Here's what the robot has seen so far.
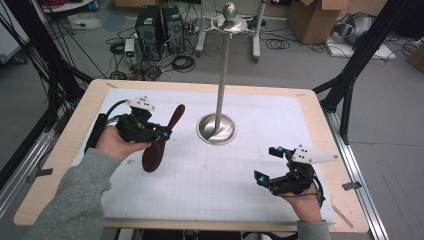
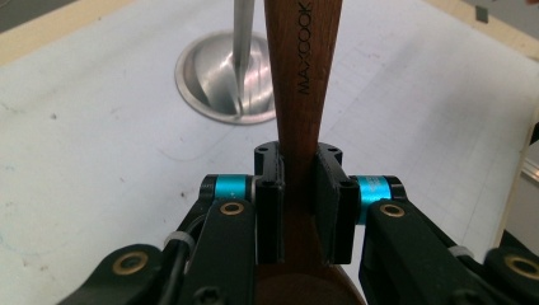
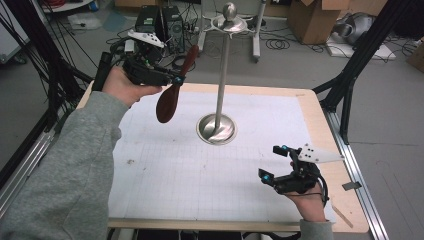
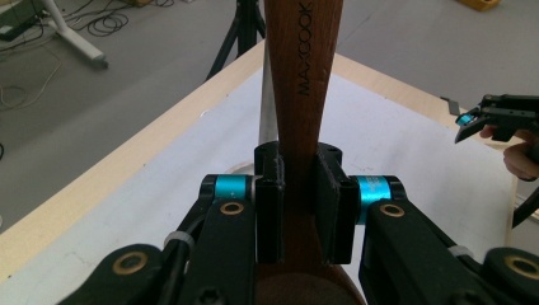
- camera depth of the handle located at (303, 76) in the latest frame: 8.1cm
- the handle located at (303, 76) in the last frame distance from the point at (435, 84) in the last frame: 190.9cm
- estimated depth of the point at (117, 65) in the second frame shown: 31.2cm
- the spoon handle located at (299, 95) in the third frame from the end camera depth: 8.2cm
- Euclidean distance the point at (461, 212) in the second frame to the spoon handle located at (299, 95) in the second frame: 28.3cm
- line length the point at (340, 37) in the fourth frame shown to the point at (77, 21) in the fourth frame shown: 171.1cm
